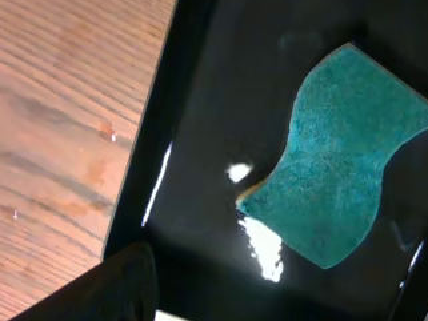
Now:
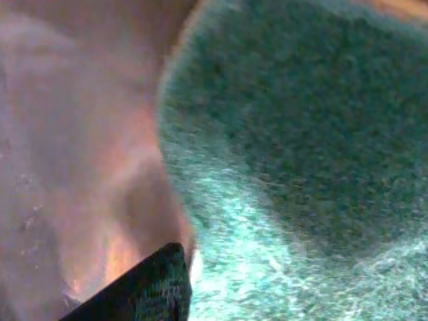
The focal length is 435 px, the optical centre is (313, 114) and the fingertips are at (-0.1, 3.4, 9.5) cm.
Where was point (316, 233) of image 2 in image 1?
[342, 138]
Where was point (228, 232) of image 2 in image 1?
[307, 136]
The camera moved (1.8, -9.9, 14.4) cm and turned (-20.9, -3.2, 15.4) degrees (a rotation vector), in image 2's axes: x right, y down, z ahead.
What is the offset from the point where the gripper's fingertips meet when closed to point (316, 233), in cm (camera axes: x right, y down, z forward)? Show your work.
Match in image 1: (342, 138)
Lens distortion: small
Without the rotation = (342, 138) rotated by (20.9, 3.2, -15.4) degrees = (352, -36)
Disparity in y = -36 - 233 = -269 px
Pixels from centre = -36 - 114 = -150 px
Depth = (focal length * move down - pixels from centre * move ahead) / disparity = (435 * (-9.9) - (-150) * 14.4) / (-269) = (-4306.5 - (-2160)) / (-269) = -2146.5 / (-269) = 8.0 cm
Right of the camera = (x - centre x) * depth / focal length = (316 - 313) * 8.0 / 435 = 0.1 cm
Down from the camera = (y - centre y) * depth / focal length = (233 - 114) * 8.0 / 435 = 2.2 cm
Offset = (right, down, depth) - fingertips = (0.1, 2.2, 8.0) - (-0.1, 3.4, 9.5) = (0.2, -1.2, -1.5) cm
If I closed now, would that point be between the fingertips? maybe
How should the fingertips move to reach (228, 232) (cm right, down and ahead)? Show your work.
Match in image 1: (307, 136)
Lens distortion: small
Without the rotation = (307, 136) rotated by (20.9, 3.2, -15.4) degrees = (316, -28)
Disparity in y = -28 - 232 = -260 px
Pixels from centre = -28 - 114 = -142 px
Depth = (focal length * move down - pixels from centre * move ahead) / disparity = (435 * (-9.9) - (-142) * 14.4) / (-260) = (-4306.5 - (-2044.8)) / (-260) = -2261.7 / (-260) = 8.7 cm
Right of the camera = (x - centre x) * depth / focal length = (228 - 313) * 8.7 / 435 = -1.7 cm
Down from the camera = (y - centre y) * depth / focal length = (232 - 114) * 8.7 / 435 = 2.4 cm
Offset = (right, down, depth) - fingertips = (-1.7, 2.4, 8.7) - (-0.1, 3.4, 9.5) = (-1.6, -1.0, -0.8) cm
If I closed now, would that point be between the fingertips? maybe
